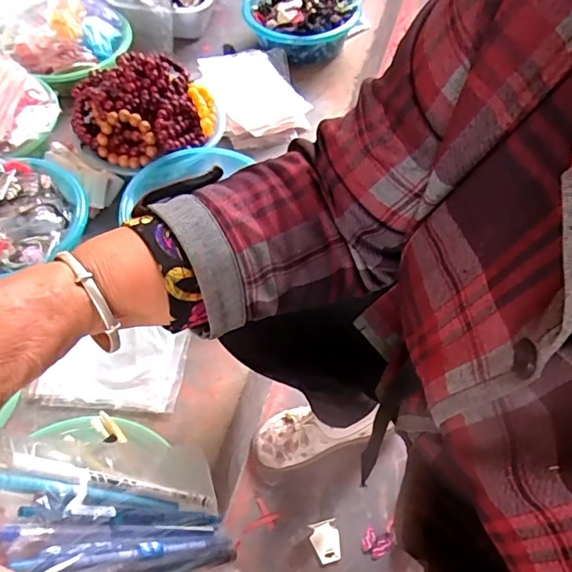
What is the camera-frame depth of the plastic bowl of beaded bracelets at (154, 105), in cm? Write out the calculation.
Edges: (70, 117), (219, 117)
Physical span parallel to the image plane ≈ 23.2 cm
Span in the image = 219 − 70 = 149 px
Focal length ≈ 500 px
Distance from the camera = focal length × physical span / span in the image = 500 × 23.2 / 149 = 77.9 cm
